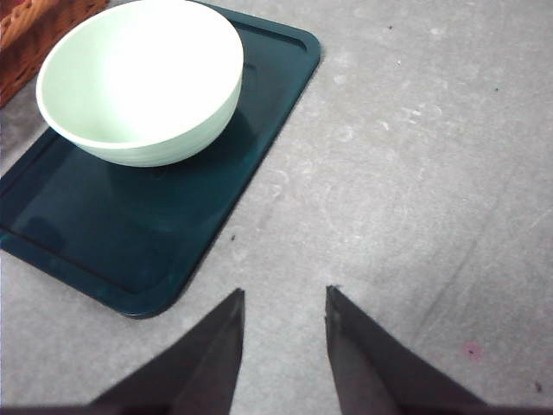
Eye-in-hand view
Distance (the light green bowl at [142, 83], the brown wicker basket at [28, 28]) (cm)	9
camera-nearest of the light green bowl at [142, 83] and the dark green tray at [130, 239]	dark green tray
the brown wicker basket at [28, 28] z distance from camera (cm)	28
